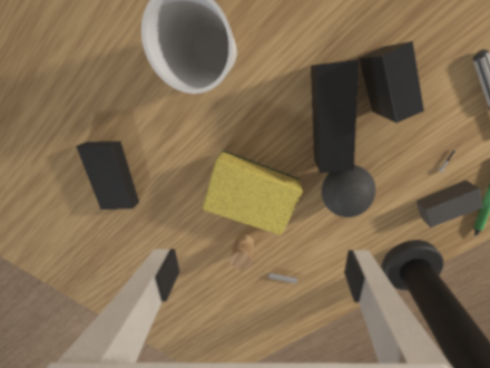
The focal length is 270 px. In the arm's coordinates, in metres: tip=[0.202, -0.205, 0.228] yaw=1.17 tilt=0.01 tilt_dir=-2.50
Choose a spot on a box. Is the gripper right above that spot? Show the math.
Box: pixel (393, 81)
Spot straight below the gripper: (270, 135)
Gap right in the picture ≈ 0.112 m
Gap up in the picture ≈ 0.065 m
Picture right, in the arm's axes = (cos(yaw), sin(yaw)) = (cos(1.17), sin(1.17)) = (0.390, 0.921)
Picture up, in the arm's axes = (-sin(yaw), cos(yaw)) = (-0.921, 0.390)
Move = gap right · picture right + gap up · picture up = 0.112 · (0.390, 0.921) + 0.065 · (-0.921, 0.390) = (-0.016, 0.129) m
Target = tip + move = (0.202, -0.205) + (-0.016, 0.129) = (0.186, -0.076) m
Distance to move = √((-0.016)² + 0.129²) = 0.130 m
Lined up (within 0.02 m)? 0.130 ≥ 0.02, so no
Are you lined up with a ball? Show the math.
Ball: pixel (349, 192)
Spot straight below the gripper: (270, 135)
Gap right in the picture ≈ 0.092 m
Gap up in the picture ≈ -0.048 m
Picture right, in the arm's axes = (cos(yaw), sin(yaw)) = (cos(1.17), sin(1.17)) = (0.390, 0.921)
Picture up, in the arm's axes = (-sin(yaw), cos(yaw)) = (-0.921, 0.390)
Move = gap right · picture right + gap up · picture up = 0.092 · (0.390, 0.921) + (-0.048) · (-0.921, 0.390) = (0.080, 0.066) m
Target = tip + move = (0.202, -0.205) + (0.080, 0.066) = (0.282, -0.139) m
Distance to move = √(0.080² + 0.066²) = 0.104 m
Lined up (within 0.02 m)? 0.104 ≥ 0.02, so no
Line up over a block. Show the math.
Block: pixel (334, 114)
Spot straight below the gripper: (270, 135)
Gap right in the picture ≈ 0.067 m
Gap up in the picture ≈ 0.034 m
Picture right, in the arm's axes = (cos(yaw), sin(yaw)) = (cos(1.17), sin(1.17)) = (0.390, 0.921)
Picture up, in the arm's axes = (-sin(yaw), cos(yaw)) = (-0.921, 0.390)
Move = gap right · picture right + gap up · picture up = 0.067 · (0.390, 0.921) + 0.034 · (-0.921, 0.390) = (-0.005, 0.075) m
Target = tip + move = (0.202, -0.205) + (-0.005, 0.075) = (0.197, -0.130) m
Distance to move = √((-0.005)² + 0.075²) = 0.075 m
Lined up before the move (within 0.02 m)? 0.075 ≥ 0.02, so no
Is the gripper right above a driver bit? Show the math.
Driver bit: pixel (283, 278)
Spot straight below the gripper: (270, 135)
Gap right in the picture ≈ 0.023 m
Gap up in the picture ≈ -0.228 m
Picture right, in the arm's axes = (cos(yaw), sin(yaw)) = (cos(1.17), sin(1.17)) = (0.390, 0.921)
Picture up, in the arm's axes = (-sin(yaw), cos(yaw)) = (-0.921, 0.390)
Move = gap right · picture right + gap up · picture up = 0.023 · (0.390, 0.921) + (-0.228) · (-0.921, 0.390) = (0.219, -0.068) m
Target = tip + move = (0.202, -0.205) + (0.219, -0.068) = (0.421, -0.273) m
Distance to move = √(0.219² + (-0.068)²) = 0.229 m
Lined up (within 0.02 m)? 0.229 ≥ 0.02, so no
